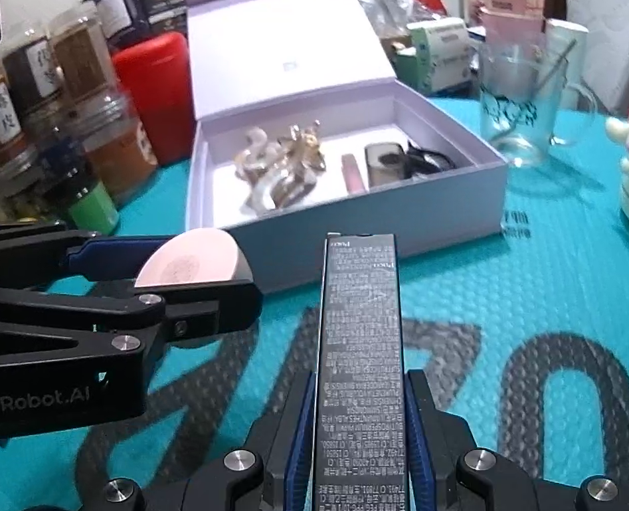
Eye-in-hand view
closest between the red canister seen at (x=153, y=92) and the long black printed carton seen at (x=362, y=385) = the long black printed carton
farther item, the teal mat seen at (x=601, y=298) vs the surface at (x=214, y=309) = the teal mat seen at (x=601, y=298)
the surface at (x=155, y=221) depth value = 38.1 cm
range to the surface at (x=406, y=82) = 52.0 cm
